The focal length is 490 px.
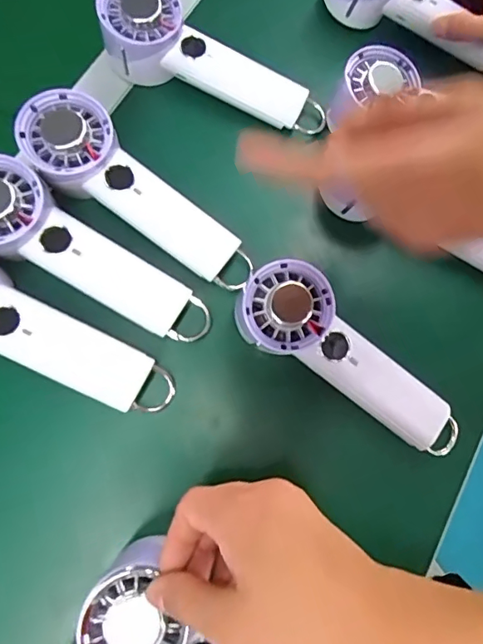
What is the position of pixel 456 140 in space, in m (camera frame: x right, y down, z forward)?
(0.096, -0.082, 0.201)

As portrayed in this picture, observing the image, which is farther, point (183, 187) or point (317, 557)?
point (183, 187)

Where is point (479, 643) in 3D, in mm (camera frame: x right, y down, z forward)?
(108, 142, 228)

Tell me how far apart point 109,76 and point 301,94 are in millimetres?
178

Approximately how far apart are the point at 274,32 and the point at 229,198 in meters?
0.282

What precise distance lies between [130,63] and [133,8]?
0.133 feet

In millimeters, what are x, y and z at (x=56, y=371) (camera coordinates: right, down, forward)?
(-125, 30, 370)

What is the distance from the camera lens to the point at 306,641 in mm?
239

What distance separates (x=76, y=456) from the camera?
0.438m

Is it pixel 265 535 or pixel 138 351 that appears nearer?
pixel 265 535

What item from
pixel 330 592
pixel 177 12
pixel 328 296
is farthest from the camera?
pixel 177 12

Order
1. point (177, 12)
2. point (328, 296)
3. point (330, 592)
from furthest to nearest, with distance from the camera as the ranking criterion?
point (177, 12), point (328, 296), point (330, 592)

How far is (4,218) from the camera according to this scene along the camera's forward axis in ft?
1.155

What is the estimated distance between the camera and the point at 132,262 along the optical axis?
0.388m

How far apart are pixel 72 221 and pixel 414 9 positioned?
34.4cm

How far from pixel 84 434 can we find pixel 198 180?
226mm

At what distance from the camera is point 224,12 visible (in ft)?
1.578

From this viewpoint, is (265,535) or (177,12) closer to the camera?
(265,535)

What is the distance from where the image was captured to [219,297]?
391 mm

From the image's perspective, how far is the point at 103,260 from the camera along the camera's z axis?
15.34 inches

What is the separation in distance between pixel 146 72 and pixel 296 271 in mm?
219

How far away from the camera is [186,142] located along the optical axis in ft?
1.314

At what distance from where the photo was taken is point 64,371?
37.0cm
